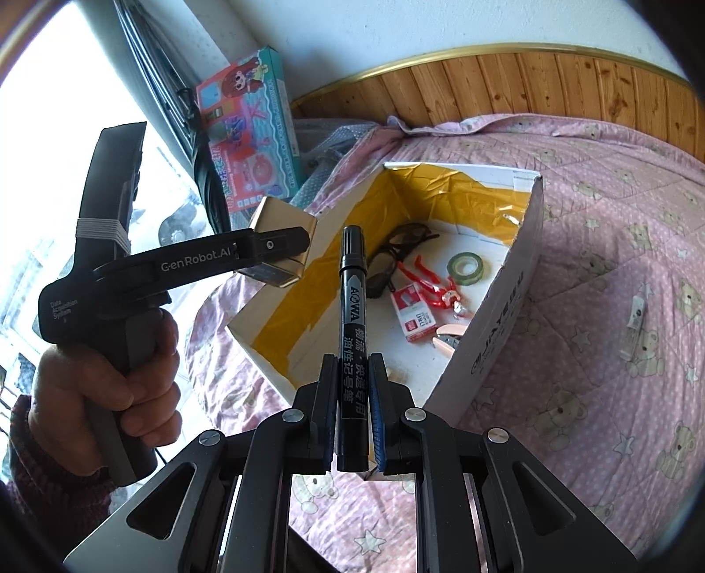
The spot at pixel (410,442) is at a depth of 7 centimeters.
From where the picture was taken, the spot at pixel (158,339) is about 13 centimeters away.
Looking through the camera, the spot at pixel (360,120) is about 69 centimeters away.
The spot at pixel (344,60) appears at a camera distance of 56 centimeters.
